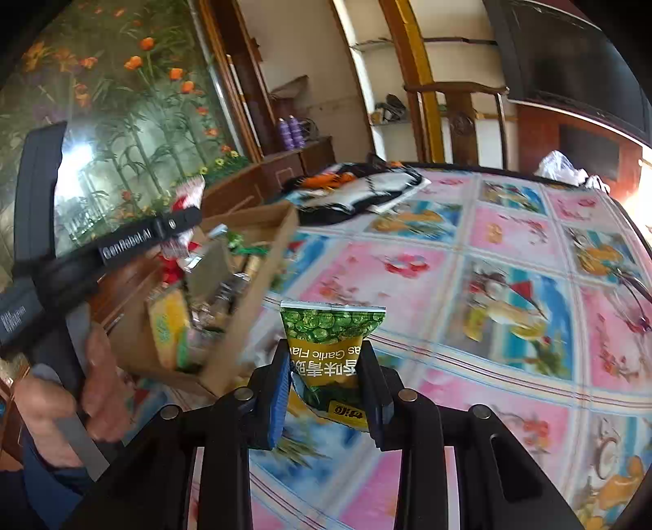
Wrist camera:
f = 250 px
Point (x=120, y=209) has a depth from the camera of 77.6 cm.
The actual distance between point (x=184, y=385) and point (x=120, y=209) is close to 103.4 cm.
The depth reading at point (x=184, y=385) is 17.8 cm.
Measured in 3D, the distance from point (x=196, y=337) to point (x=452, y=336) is 22.4 cm.
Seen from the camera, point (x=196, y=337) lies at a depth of 20.9 cm.
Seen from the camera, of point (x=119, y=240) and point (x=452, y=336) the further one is point (x=452, y=336).
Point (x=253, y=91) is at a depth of 122.4 cm.
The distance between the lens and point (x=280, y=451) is 14.3 cm.
